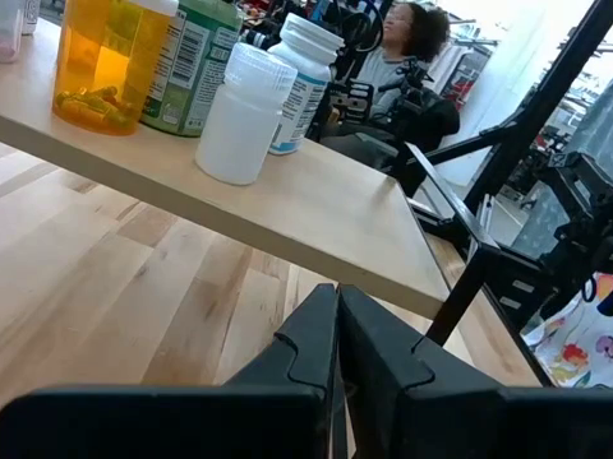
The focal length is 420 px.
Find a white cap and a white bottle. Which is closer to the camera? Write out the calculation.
White cap: at (261, 75), depth ≈ 19.3 cm
White bottle: at (309, 45), depth ≈ 25.5 cm
Compare the depths: 19.3 < 25.5
Answer: white cap
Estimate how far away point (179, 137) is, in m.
0.241
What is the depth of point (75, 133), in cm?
18.8
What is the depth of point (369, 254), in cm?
22.3
